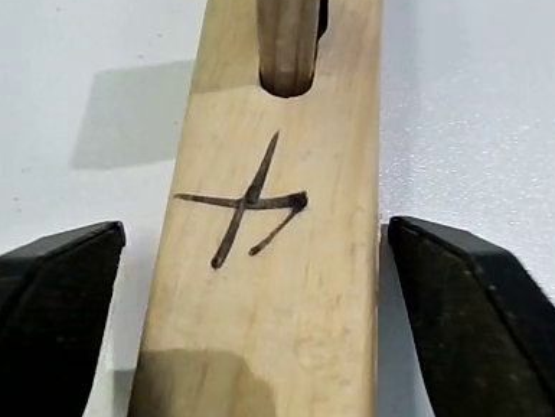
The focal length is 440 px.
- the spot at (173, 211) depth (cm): 9
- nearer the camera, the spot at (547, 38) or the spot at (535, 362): spot at (535, 362)
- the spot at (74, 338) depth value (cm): 8
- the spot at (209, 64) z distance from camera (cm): 10
